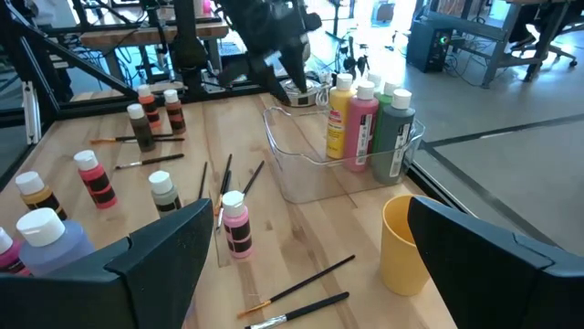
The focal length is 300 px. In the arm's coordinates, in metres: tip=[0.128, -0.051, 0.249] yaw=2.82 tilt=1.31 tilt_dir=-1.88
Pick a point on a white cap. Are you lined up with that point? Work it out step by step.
White cap: pixel (39, 225)
Going straight down, the gripper lands: below the image
Offset right in the image ~ -0.227 m
Offset up in the image ~ 0.093 m
Image right, in the arm's axes = (cos(yaw), sin(yaw)) = (cos(2.82), sin(2.82)) = (-0.949, 0.316)
Image up, in the arm's axes = (-sin(yaw), cos(yaw)) = (-0.316, -0.949)
Move = offset right * image right + offset up * image up = -0.227 * (-0.949, 0.316) + 0.093 * (-0.316, -0.949) = (0.186, -0.160) m
Target = tip + move = (0.128, -0.051) + (0.186, -0.160) = (0.314, -0.211) m
Length of the move = sqrt(0.186**2 + (-0.160)**2) = 0.245 m
Lined up (within 0.02 m)? 0.245 >= 0.02, so no
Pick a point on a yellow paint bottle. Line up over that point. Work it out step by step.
Yellow paint bottle: pixel (341, 94)
Going straight down, the gripper lands: below the image
Offset right in the image ~ 0.073 m
Offset up in the image ~ 0.419 m
Image right, in the arm's axes = (cos(yaw), sin(yaw)) = (cos(2.82), sin(2.82)) = (-0.949, 0.316)
Image up, in the arm's axes = (-sin(yaw), cos(yaw)) = (-0.316, -0.949)
Move = offset right * image right + offset up * image up = 0.073 * (-0.949, 0.316) + 0.419 * (-0.316, -0.949) = (-0.202, -0.375) m
Target = tip + move = (0.128, -0.051) + (-0.202, -0.375) = (-0.074, -0.426) m
Length of the move = sqrt((-0.202)**2 + (-0.375)**2) = 0.426 m
Lined up already (within 0.02 m)? 0.426 >= 0.02, so no
